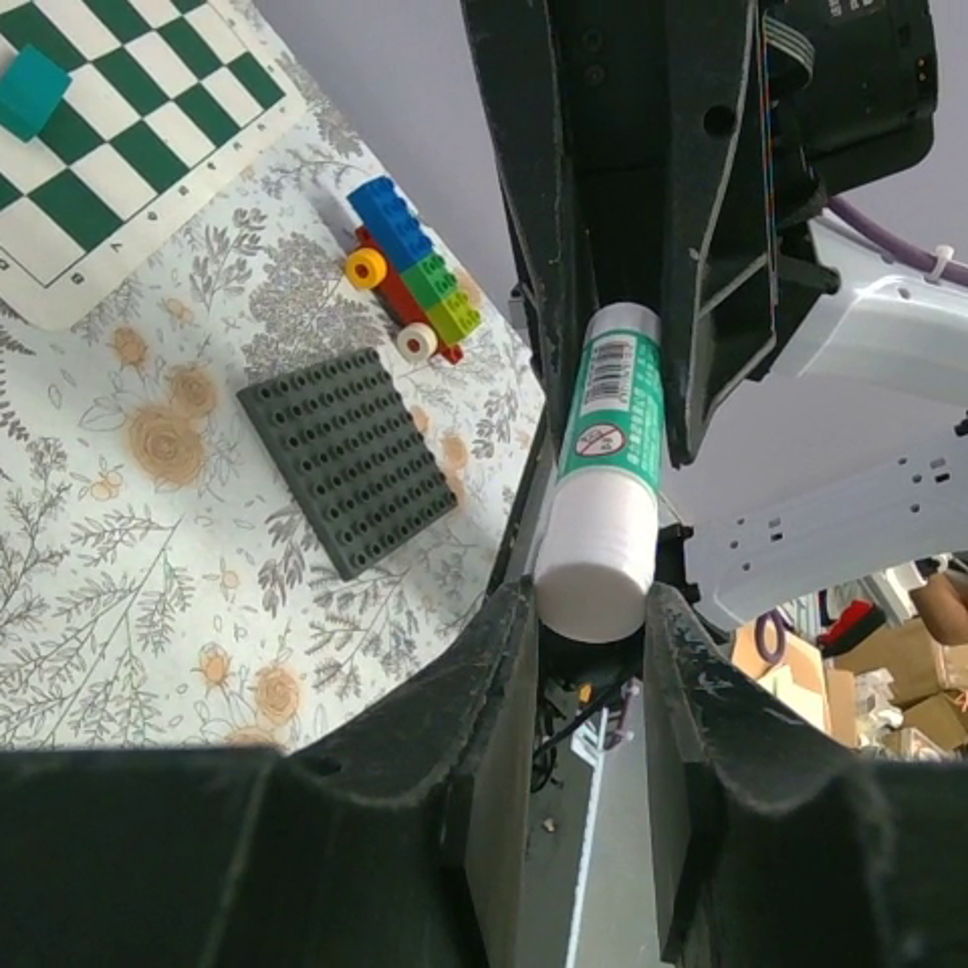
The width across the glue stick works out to 2 centimeters.
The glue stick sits 14 centimeters from the camera.
